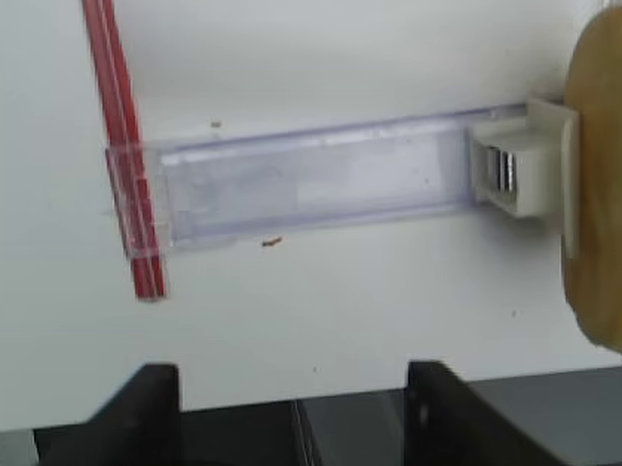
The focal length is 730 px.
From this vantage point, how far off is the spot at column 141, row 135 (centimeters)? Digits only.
24.0
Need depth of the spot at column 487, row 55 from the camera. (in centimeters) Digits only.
24.1
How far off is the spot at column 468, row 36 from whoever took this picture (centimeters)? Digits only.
23.9
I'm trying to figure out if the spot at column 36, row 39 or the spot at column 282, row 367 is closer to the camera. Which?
spot at column 36, row 39
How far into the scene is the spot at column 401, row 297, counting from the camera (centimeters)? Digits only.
26.4
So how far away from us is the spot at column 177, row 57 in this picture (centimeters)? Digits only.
23.4
